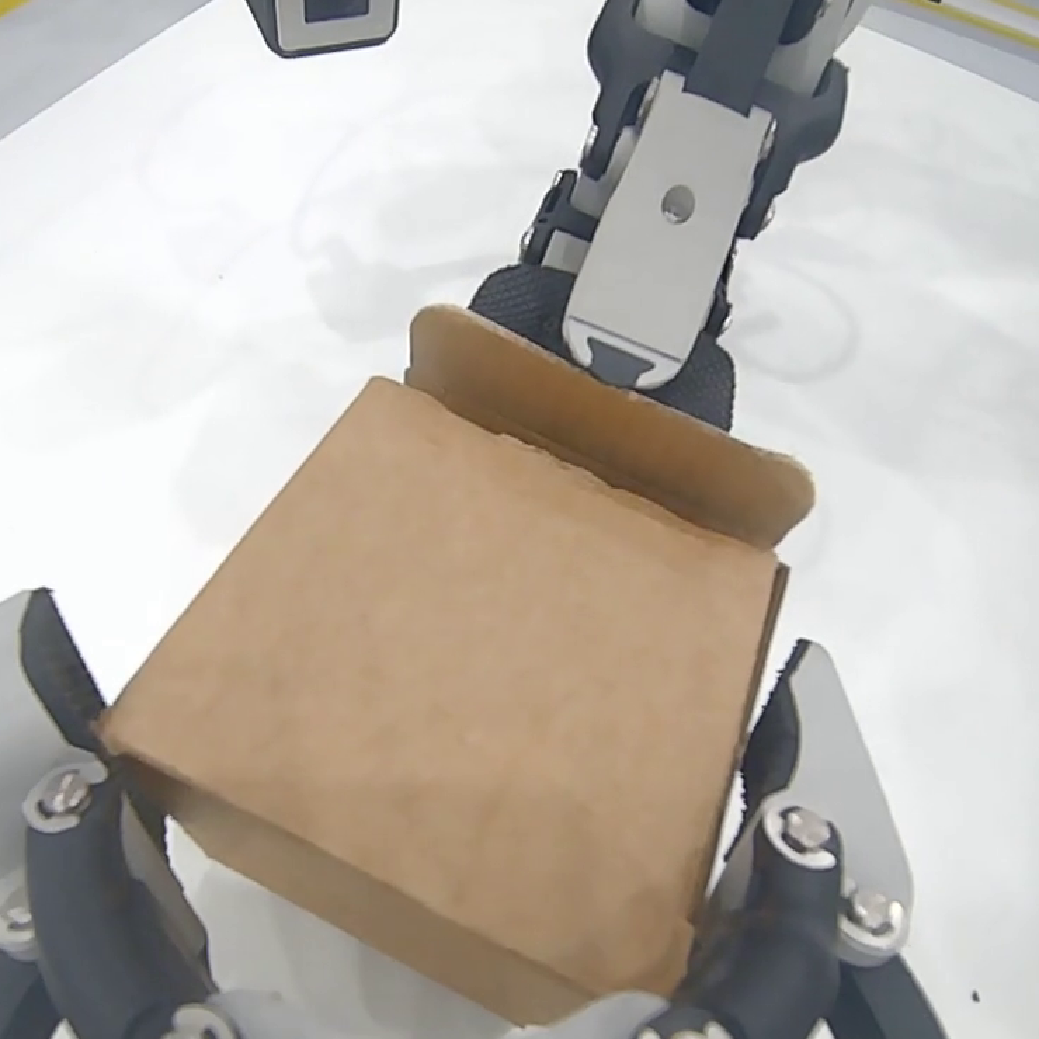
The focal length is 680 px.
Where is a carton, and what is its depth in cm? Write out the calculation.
Position in the image: (457, 706)
Edges: (252, 527), (729, 782)
Span in the image = √((729 − 252)² + (782 − 527)²) = 541 px
True span ≈ 8.3 cm
Distance from the camera = focal length × true span ÷ span in the image = 680 × 8.3 ÷ 541 = 10.4 cm
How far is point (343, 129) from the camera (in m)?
0.301
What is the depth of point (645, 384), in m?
0.110
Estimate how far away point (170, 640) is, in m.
0.096
